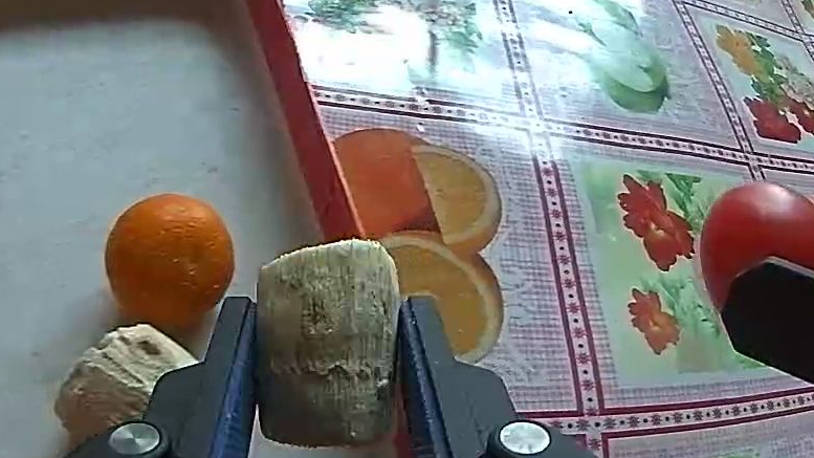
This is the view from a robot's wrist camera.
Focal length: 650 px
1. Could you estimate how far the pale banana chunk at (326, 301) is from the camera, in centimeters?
Roughly 10.7 cm from the viewpoint.
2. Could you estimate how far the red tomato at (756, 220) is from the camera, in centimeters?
Roughly 10.5 cm from the viewpoint.
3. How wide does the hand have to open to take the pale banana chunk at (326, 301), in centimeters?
Best guess: 2.3 cm.
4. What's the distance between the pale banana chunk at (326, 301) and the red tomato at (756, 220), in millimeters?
They're about 84 mm apart.
